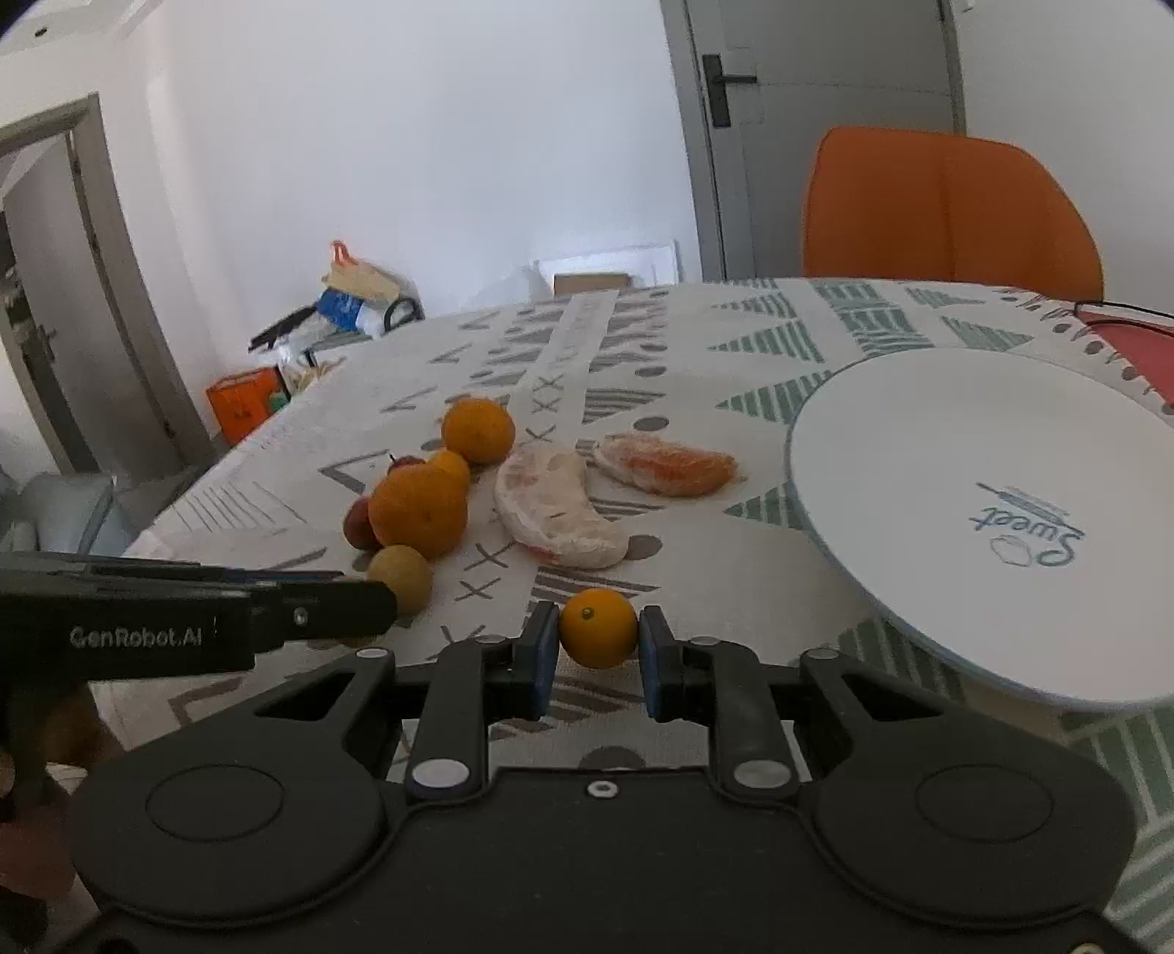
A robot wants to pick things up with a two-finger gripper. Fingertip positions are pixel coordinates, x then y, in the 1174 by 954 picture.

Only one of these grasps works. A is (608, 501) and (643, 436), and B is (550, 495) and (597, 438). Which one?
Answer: A

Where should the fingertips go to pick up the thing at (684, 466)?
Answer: [[618, 514], [668, 431]]

